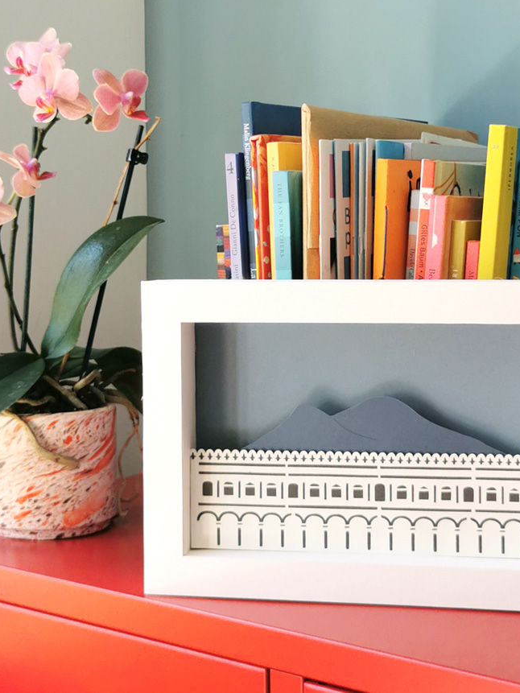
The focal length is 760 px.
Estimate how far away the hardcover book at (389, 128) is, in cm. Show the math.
Edge pixels: (301, 141), (477, 141)
Physical size ≈ 18.1 cm
Size in the image = 477 − 301 = 176 px
Depth = focal length × physical size / size in the image = 760 × 18.1 / 176 = 78.2 cm
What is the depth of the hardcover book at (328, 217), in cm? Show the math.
Edge pixels: (326, 139), (327, 279)
Physical size ≈ 14.2 cm
Size in the image = √((327 − 326)² + (279 − 139)²) = 140 px
Depth = focal length × physical size / size in the image = 760 × 14.2 / 140 = 77.1 cm
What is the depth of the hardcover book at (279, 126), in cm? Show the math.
Edge pixels: (257, 101), (257, 276)
Physical size ≈ 19.7 cm
Size in the image = 276 − 101 = 175 px
Depth = focal length × physical size / size in the image = 760 × 19.7 / 175 = 85.6 cm
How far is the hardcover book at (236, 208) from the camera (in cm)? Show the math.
Edge pixels: (233, 153), (240, 279)
Physical size ≈ 14.2 cm
Size in the image = √((240 − 233)² + (279 − 153)²) = 126 px
Depth = focal length × physical size / size in the image = 760 × 14.2 / 126 = 85.7 cm
